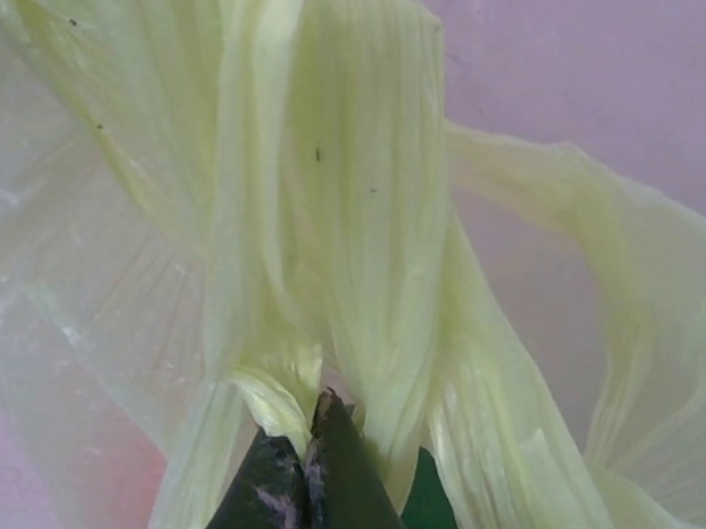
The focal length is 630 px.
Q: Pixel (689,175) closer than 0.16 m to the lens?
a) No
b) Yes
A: a) No
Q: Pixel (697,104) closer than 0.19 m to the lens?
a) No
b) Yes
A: a) No
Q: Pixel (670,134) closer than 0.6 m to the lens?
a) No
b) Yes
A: b) Yes
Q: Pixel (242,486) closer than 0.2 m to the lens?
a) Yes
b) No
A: a) Yes
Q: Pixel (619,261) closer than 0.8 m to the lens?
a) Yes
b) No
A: a) Yes
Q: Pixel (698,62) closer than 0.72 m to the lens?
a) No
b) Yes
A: b) Yes
